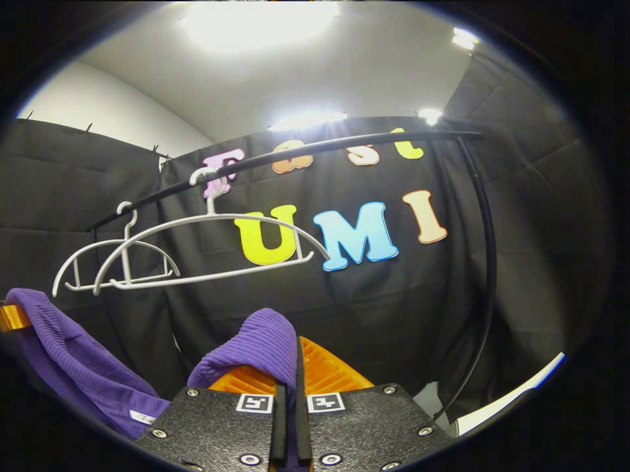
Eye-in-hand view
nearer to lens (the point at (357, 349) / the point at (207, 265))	The point at (357, 349).
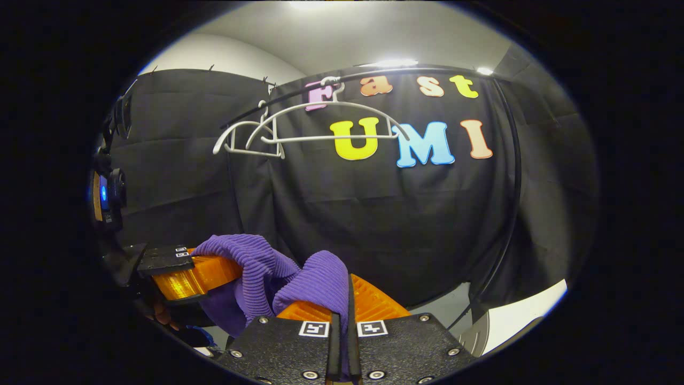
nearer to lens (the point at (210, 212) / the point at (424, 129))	The point at (210, 212).
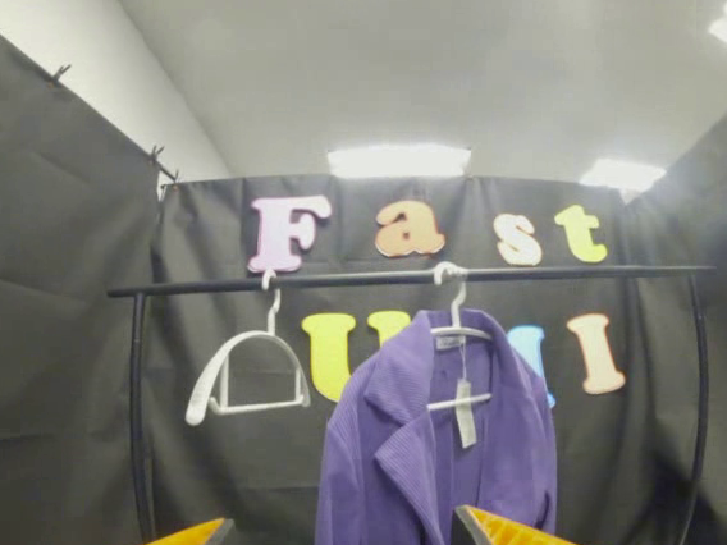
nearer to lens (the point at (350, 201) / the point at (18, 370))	The point at (18, 370).
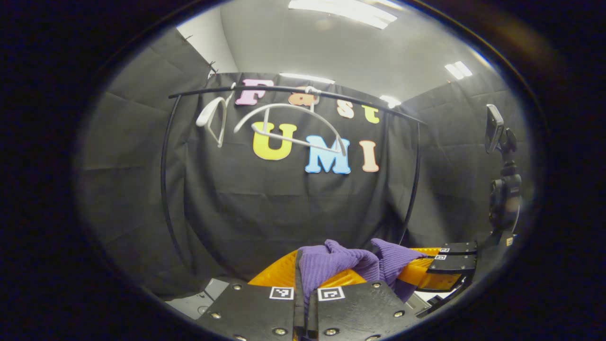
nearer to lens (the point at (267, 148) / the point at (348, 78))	The point at (267, 148).
